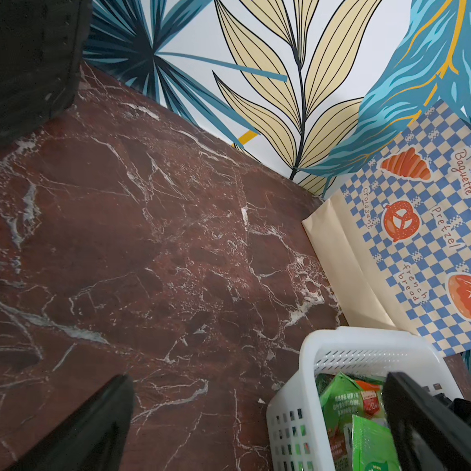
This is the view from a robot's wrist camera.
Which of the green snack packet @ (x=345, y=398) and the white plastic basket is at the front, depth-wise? white plastic basket
